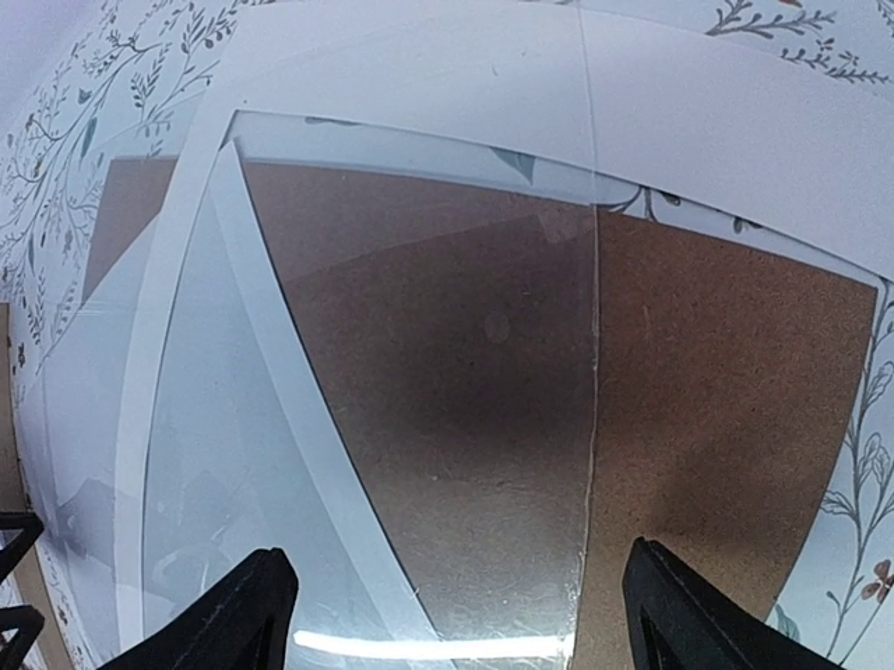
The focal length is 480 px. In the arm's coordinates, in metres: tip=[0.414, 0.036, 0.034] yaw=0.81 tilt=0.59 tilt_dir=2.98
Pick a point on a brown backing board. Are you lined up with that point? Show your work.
Brown backing board: at (727, 419)
Going straight down, the gripper lands at: (490, 532)
Offset right in the image ≈ 0.059 m
Offset up in the image ≈ 0.030 m
Image right, in the arm's axes = (cos(yaw), sin(yaw)) = (cos(0.81), sin(0.81)) = (0.689, 0.724)
Image up, in the arm's axes = (-sin(yaw), cos(yaw)) = (-0.724, 0.689)
Move = offset right · image right + offset up · image up = 0.059 · (0.689, 0.724) + 0.030 · (-0.724, 0.689) = (0.019, 0.063) m
Target = tip + move = (0.414, 0.036) + (0.019, 0.063) = (0.433, 0.099) m
Distance to move = √(0.019² + 0.063²) = 0.066 m
Lined up (within 0.02 m)? 0.066 ≥ 0.02, so no
